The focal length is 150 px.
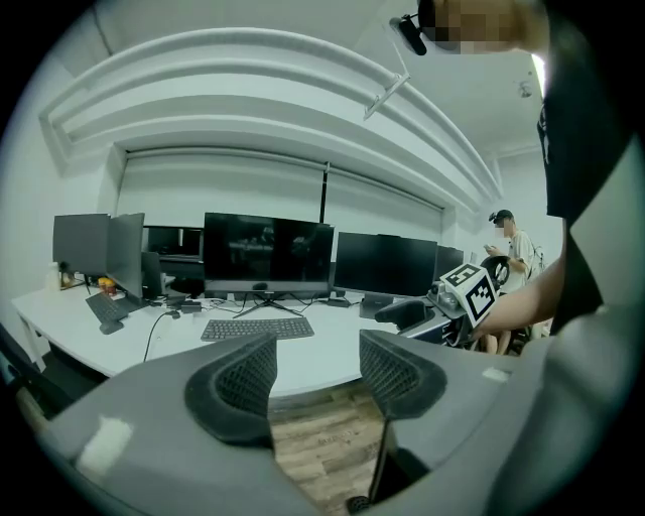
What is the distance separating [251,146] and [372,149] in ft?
3.163

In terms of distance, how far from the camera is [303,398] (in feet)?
1.057

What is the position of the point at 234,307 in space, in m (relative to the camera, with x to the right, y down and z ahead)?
(-0.458, 0.262, 0.703)

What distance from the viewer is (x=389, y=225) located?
1.458 meters

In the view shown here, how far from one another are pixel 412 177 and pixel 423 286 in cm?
111.5

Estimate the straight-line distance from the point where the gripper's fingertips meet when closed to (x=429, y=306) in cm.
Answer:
22.6

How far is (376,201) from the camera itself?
4.492 feet

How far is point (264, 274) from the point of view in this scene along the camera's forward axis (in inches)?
27.13

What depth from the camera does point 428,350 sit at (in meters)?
0.062

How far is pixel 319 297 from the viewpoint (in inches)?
37.96

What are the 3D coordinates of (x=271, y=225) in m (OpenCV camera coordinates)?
(-0.234, -0.148, 0.667)

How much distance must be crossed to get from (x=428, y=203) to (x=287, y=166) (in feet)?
5.538

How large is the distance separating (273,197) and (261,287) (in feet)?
2.299

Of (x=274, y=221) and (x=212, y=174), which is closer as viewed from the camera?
(x=274, y=221)

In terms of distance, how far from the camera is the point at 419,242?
0.720m

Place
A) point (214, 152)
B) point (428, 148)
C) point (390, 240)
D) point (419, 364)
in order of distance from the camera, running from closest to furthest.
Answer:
1. point (419, 364)
2. point (390, 240)
3. point (214, 152)
4. point (428, 148)

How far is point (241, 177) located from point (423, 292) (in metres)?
1.397

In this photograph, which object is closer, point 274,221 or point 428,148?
point 274,221

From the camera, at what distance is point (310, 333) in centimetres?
56.2

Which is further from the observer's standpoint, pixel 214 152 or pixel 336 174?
pixel 336 174

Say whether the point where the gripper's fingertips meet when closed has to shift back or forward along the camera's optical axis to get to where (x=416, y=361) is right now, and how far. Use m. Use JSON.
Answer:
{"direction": "back", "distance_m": 0.053}

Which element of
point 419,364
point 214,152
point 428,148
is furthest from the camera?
point 428,148

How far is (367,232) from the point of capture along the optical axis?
1370mm

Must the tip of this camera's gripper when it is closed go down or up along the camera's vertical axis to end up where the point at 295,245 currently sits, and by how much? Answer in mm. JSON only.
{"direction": "up", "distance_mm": 112}

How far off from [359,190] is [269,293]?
3.745 ft

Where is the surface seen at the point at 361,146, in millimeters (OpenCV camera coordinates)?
(308, -888, 1039)

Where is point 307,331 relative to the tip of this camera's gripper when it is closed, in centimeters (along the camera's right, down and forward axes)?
(-6.8, 24.3, 46.4)
